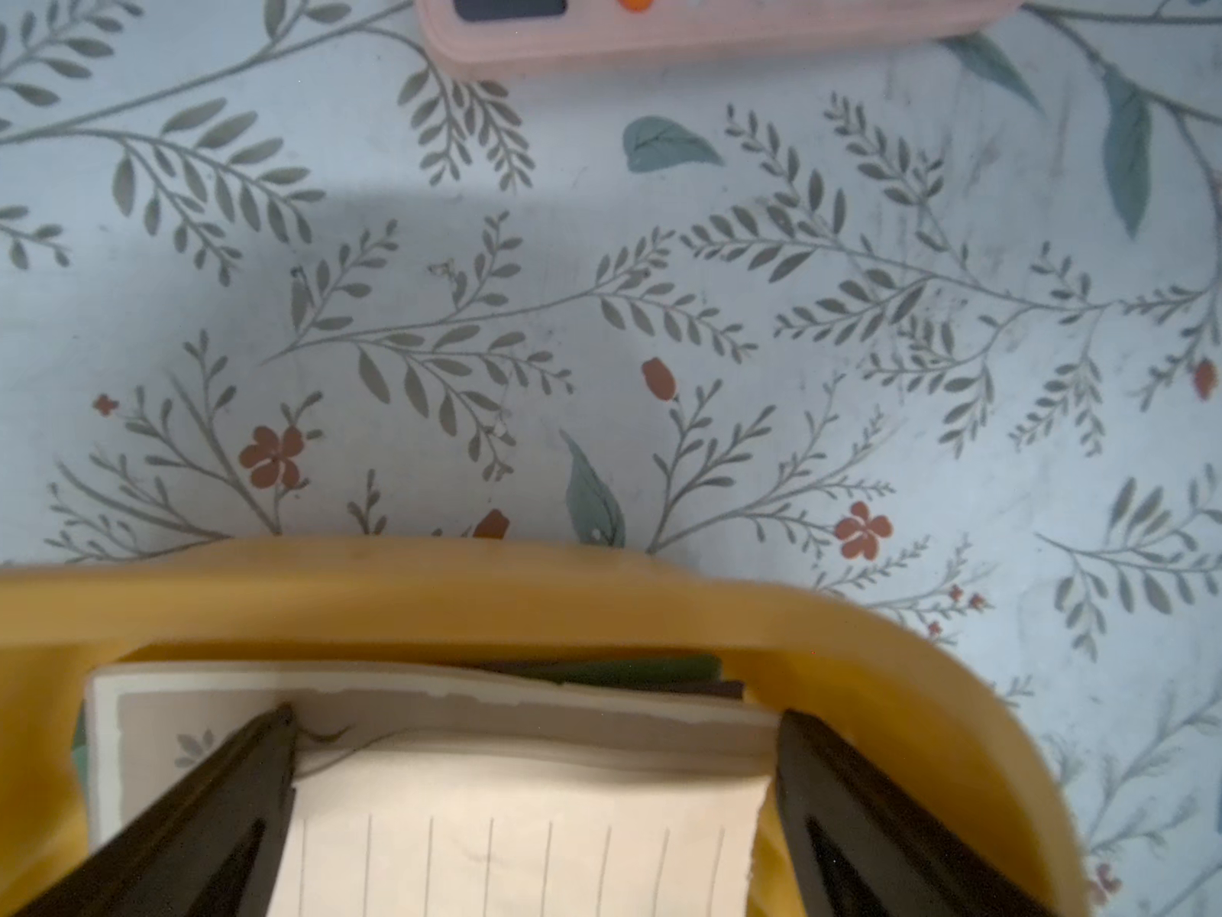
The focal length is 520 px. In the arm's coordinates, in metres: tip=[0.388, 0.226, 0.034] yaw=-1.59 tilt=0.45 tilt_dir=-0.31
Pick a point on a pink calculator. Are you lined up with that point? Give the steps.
Pink calculator: at (486, 36)
Going straight down, the gripper lands at: (532, 678)
Offset right in the image ~ -0.011 m
Offset up in the image ~ 0.121 m
Image right, in the arm's axes = (cos(yaw), sin(yaw)) = (cos(-1.59), sin(-1.59)) = (-0.019, -1.000)
Image up, in the arm's axes = (-sin(yaw), cos(yaw)) = (1.000, -0.019)
Move = offset right * image right + offset up * image up = -0.011 * (-0.019, -1.000) + 0.121 * (1.000, -0.019) = (0.121, 0.009) m
Goal = tip + move = (0.388, 0.226) + (0.121, 0.009) = (0.509, 0.235) m
Length of the move = sqrt(0.121**2 + 0.009**2) = 0.121 m
Lined up (within 0.02 m)? 0.121 >= 0.02, so no
